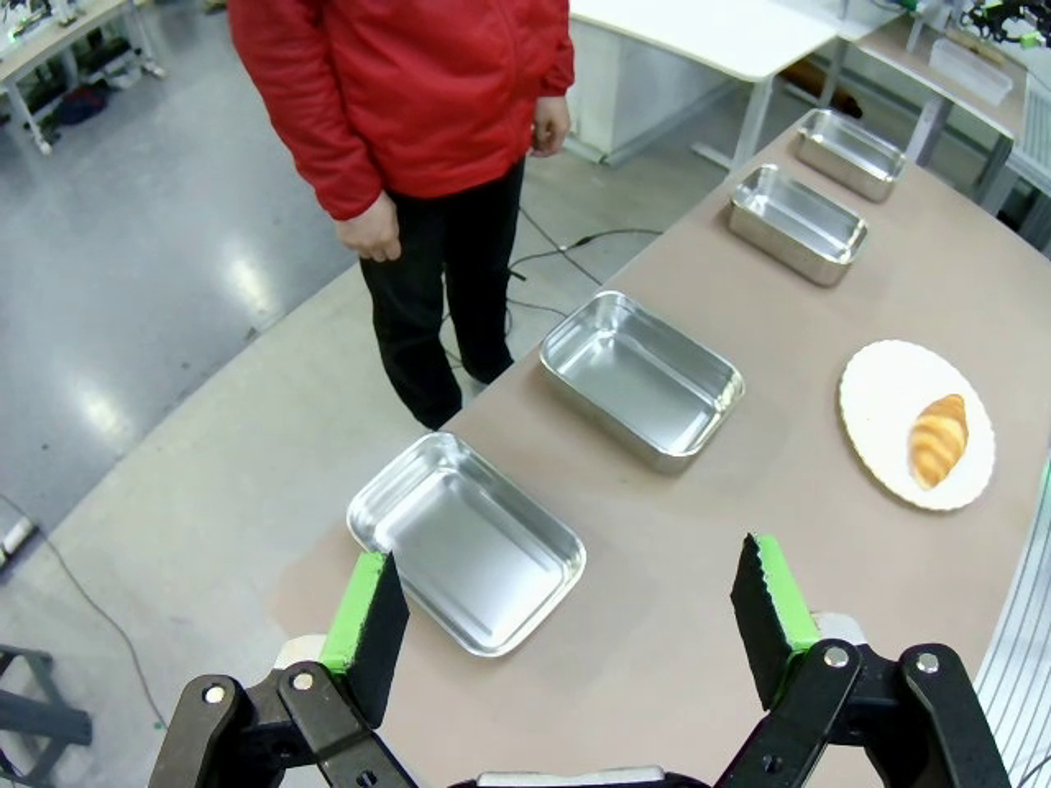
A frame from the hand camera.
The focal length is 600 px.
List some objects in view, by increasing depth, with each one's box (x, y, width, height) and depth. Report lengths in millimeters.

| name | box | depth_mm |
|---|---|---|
| white table | [273, 130, 778, 655] | 468 |
| silver metal tray | [347, 432, 239, 225] | 515 |
| croissant | [910, 394, 59, 95] | 534 |
| silver metal tray | [540, 292, 204, 181] | 605 |
| white plate | [839, 340, 156, 171] | 611 |
| silver metal tray | [729, 164, 138, 122] | 745 |
| silver metal tray | [796, 110, 110, 92] | 870 |
| white table | [570, 0, 268, 172] | 1129 |
| white table | [857, 18, 169, 146] | 1261 |
| clear plastic container | [929, 38, 84, 69] | 1267 |

